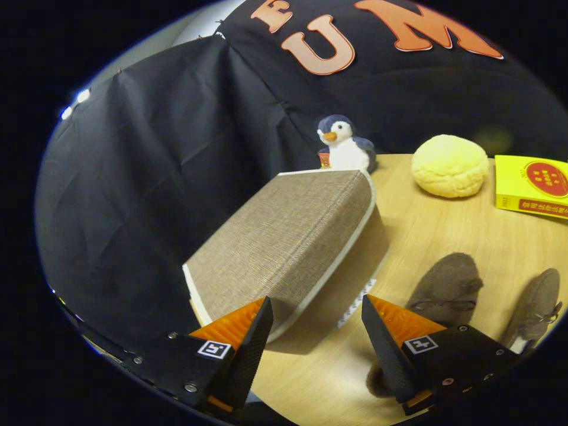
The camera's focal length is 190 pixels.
Looking through the camera, the wooden table at (464, 231) is about 224 mm away.
The wooden table at (464, 231) and the storage box at (287, 243) sit about 304 mm from each other.
Measured from the camera, the closer of the storage box at (287, 243) and the plush penguin at (344, 144) is the storage box.
The photo places pixel (186, 204) at a depth of 800 mm.
The camera sees pixel (438, 247) at a depth of 243 mm.
